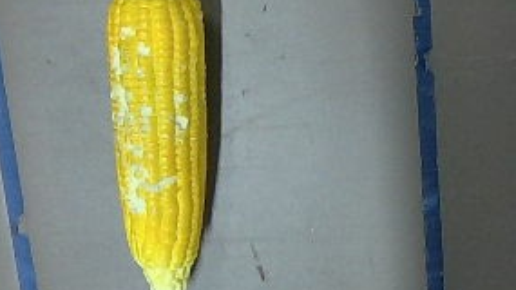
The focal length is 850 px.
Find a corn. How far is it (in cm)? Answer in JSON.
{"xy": [154, 19], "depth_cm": 41.7}
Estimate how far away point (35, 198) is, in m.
0.481
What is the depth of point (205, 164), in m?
0.461
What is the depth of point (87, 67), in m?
0.463
